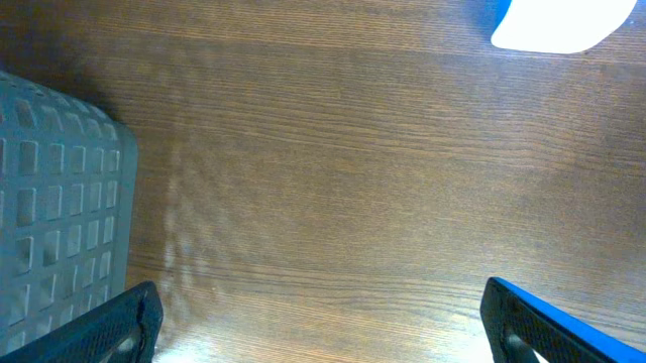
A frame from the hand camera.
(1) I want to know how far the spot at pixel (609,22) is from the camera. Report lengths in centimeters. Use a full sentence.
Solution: The spot at pixel (609,22) has a depth from the camera of 26.7 centimeters.
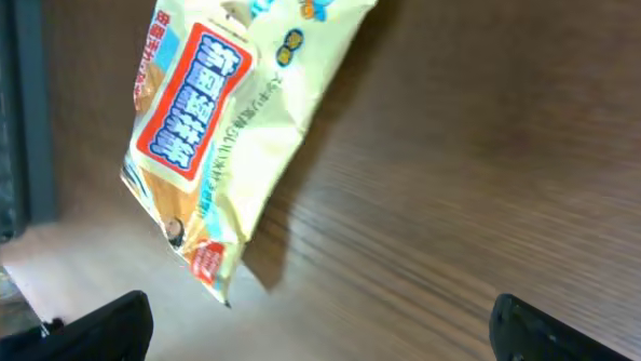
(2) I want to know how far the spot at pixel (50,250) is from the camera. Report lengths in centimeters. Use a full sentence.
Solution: The spot at pixel (50,250) has a depth from the camera of 53.1 centimeters.
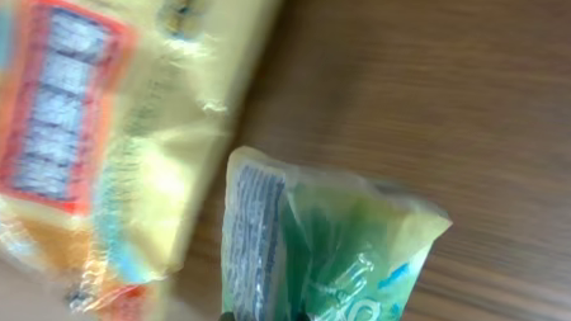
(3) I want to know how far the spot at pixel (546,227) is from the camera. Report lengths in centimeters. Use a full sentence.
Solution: The spot at pixel (546,227) has a depth from the camera of 13.8 centimeters.
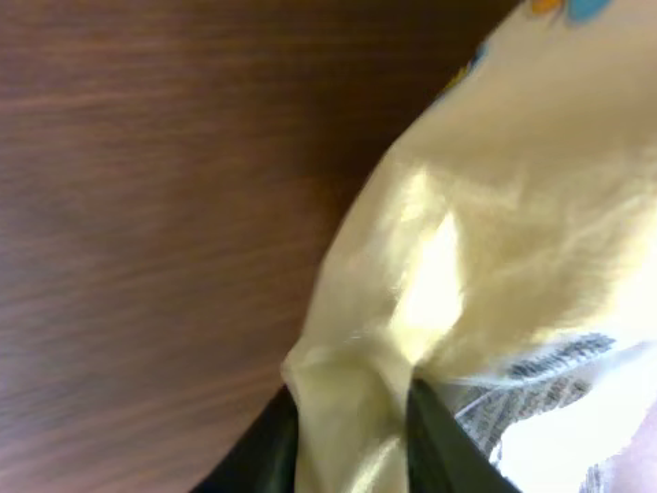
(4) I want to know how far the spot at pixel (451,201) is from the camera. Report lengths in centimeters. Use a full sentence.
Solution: The spot at pixel (451,201) has a depth from the camera of 8.2 centimeters.
